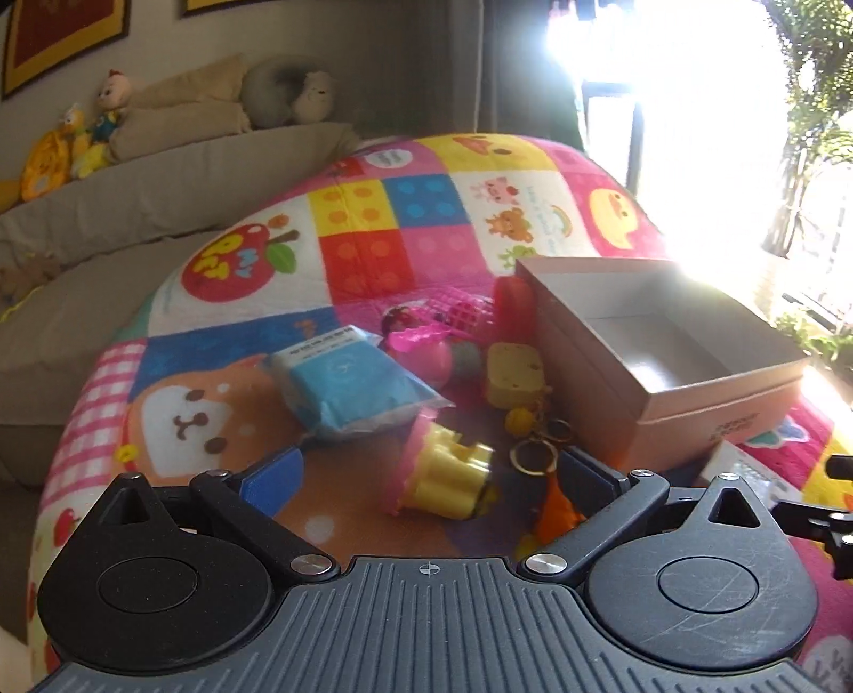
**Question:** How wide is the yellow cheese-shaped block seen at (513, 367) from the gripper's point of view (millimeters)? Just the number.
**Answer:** 39

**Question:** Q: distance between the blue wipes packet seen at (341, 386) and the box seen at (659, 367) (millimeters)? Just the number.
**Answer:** 267

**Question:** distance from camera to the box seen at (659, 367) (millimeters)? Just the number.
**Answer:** 309

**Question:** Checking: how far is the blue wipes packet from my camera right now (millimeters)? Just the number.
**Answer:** 218

